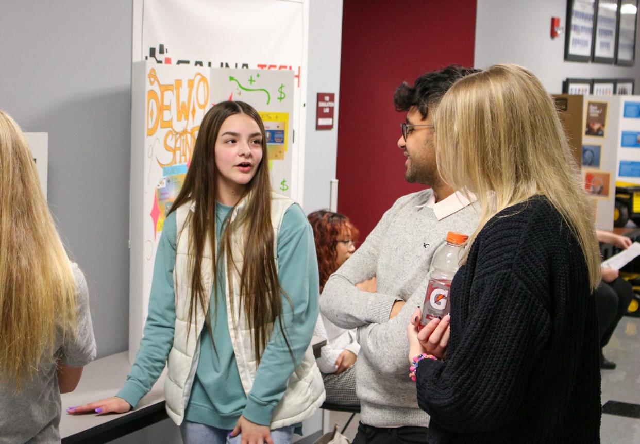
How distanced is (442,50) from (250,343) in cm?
470

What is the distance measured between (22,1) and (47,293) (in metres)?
1.44

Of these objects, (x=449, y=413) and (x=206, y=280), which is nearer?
(x=449, y=413)

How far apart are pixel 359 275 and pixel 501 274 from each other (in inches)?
36.7

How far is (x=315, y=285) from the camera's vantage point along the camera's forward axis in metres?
2.15

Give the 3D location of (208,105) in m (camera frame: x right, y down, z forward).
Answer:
(-0.44, -0.47, 2.80)

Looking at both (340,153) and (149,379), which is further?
(340,153)

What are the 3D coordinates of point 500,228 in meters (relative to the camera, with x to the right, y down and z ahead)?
(0.30, 0.01, 1.19)

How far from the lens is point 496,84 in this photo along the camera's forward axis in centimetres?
125

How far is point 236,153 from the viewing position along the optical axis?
81.3 inches

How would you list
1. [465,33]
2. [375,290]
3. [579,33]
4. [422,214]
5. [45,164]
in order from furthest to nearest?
[579,33], [465,33], [375,290], [45,164], [422,214]

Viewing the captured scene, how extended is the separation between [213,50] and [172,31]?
235mm

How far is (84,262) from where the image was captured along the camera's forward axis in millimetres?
2729

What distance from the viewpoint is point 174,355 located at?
6.72ft

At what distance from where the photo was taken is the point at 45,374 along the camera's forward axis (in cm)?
150

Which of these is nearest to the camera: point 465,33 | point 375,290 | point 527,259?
point 527,259

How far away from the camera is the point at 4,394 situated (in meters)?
1.44

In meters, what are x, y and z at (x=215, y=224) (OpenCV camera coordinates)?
(-0.31, 0.01, 2.09)

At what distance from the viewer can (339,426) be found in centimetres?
405

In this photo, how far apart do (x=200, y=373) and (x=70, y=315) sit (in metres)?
0.62

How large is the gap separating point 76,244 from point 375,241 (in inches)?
49.7

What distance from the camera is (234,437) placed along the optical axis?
201 cm

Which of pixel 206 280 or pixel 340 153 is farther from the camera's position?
pixel 340 153
